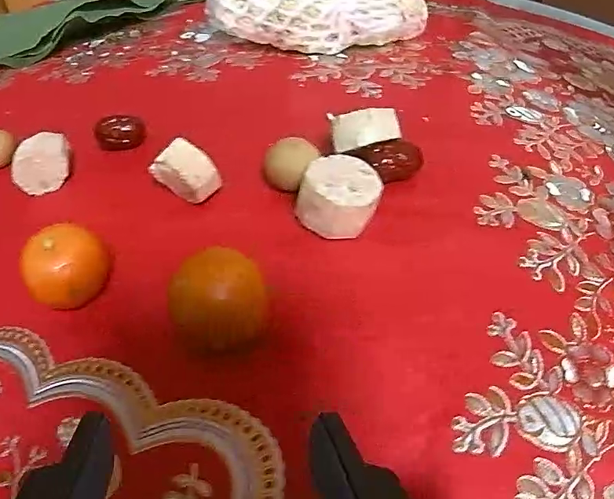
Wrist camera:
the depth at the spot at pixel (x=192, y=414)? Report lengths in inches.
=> The spot at pixel (x=192, y=414) is at a depth of 5.7 in.
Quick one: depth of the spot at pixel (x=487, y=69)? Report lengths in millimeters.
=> The camera is separated from the spot at pixel (x=487, y=69) by 311 mm.
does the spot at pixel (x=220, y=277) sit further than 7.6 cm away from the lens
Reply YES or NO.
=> YES
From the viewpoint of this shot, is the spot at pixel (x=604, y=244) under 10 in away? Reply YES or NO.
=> YES
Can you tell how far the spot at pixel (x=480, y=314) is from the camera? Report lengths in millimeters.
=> The camera sees the spot at pixel (x=480, y=314) at a depth of 171 mm.
